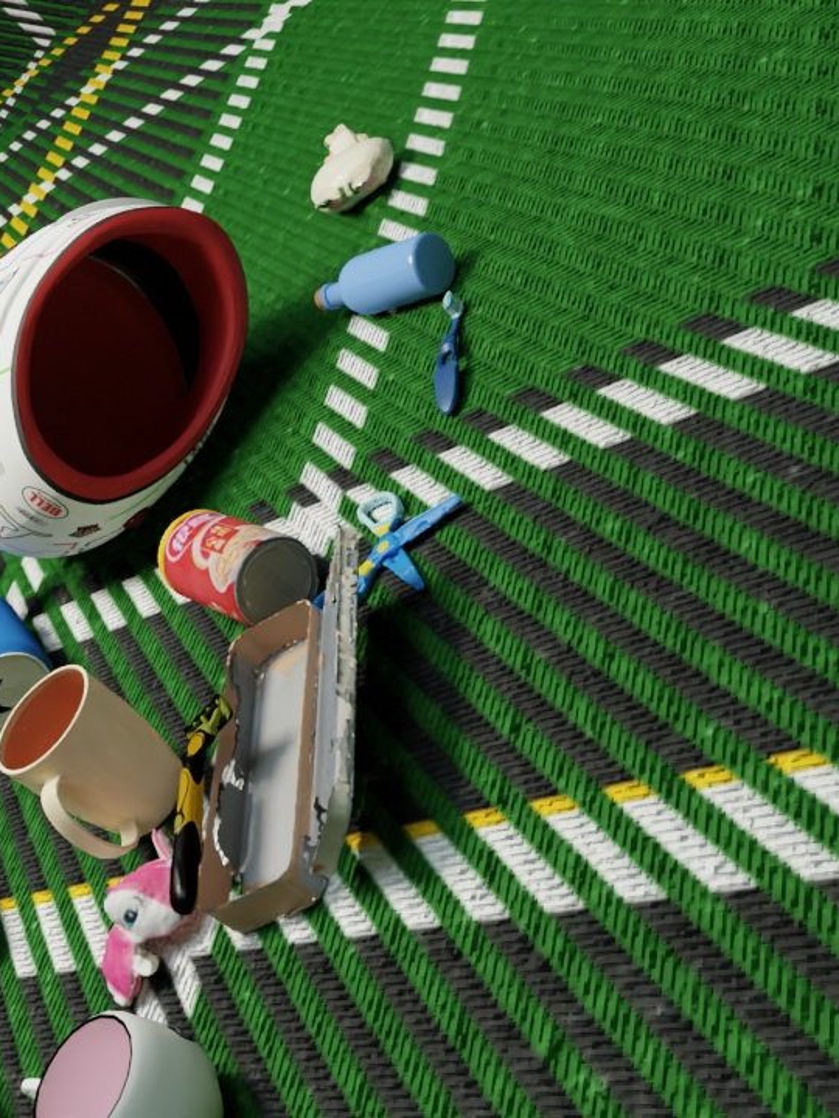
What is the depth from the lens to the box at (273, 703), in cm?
83.4
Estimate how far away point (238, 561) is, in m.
0.960
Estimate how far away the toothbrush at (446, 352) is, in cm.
101.8
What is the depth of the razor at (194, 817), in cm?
83.8
